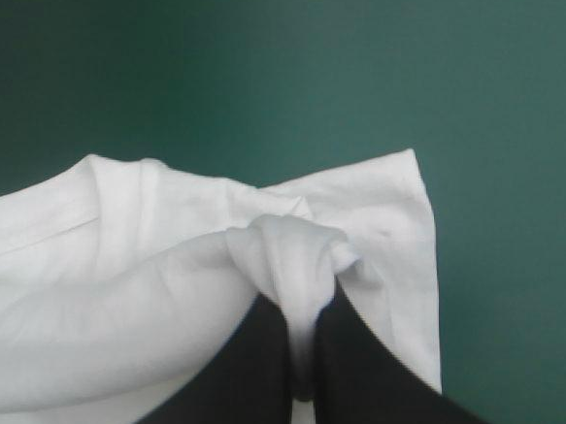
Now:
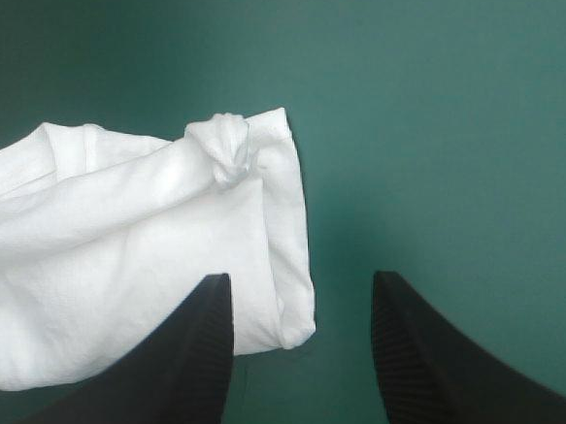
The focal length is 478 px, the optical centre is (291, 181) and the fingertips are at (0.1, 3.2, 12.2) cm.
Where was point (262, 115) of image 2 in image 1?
[383, 160]
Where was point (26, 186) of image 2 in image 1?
[59, 236]
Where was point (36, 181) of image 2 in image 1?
[72, 231]
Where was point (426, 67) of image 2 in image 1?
out of view
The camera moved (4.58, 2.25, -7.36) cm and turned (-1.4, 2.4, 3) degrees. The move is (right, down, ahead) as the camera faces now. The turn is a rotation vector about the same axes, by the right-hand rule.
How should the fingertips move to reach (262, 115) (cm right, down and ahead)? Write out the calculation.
In image 1: (383, 160)
Lens distortion: small
Corrected for the turn = (383, 160) rotated by (1.4, -2.4, -3) degrees = (361, 144)
Disparity in x = 361 - 262 = 99 px
Pixels from centre = 361 - 291 = 70 px
Depth = (focal length * move right - pixels from centre * move ahead) / disparity = (478 * 4.58 - 70 * (-7.36)) / 99 = (2189.24 - (-515.2)) / 99 = 2704.44 / 99 = 27.3 cm
Right of the camera = (x - centre x) * depth / focal length = (262 - 291) * 27.3 / 478 = -1.7 cm
Down from the camera = (y - centre y) * depth / focal length = (115 - 181) * 27.3 / 478 = -3.8 cm
From the fingertips = (right, down, depth) - fingertips = (-1.7, -3.8, 27.3) - (0.1, 3.2, 12.2) = (-1.8, -7.0, 15.1) cm
Is that point where the fingertips would close? no
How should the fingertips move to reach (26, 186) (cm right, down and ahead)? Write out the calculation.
In image 1: (59, 236)
Lens distortion: small
Corrected for the turn = (59, 236) rotated by (1.4, -2.4, -3) degrees = (37, 238)
Disparity in y = 238 - 186 = 52 px
Pixels from centre = 238 - 181 = 57 px
Depth = (focal length * move down - pixels from centre * move ahead) / disparity = (478 * 2.25 - 57 * (-7.36)) / 52 = (1075.5 - (-419.52)) / 52 = 1495.02 / 52 = 28.8 cm
Right of the camera ~ -15.7 cm
Down from the camera ~ 0.3 cm
From the fingertips = (right, down, depth) - fingertips = (-15.7, 0.3, 28.8) - (0.1, 3.2, 12.2) = (-15.8, -2.9, 16.6) cm
Is that point where the fingertips would close? no
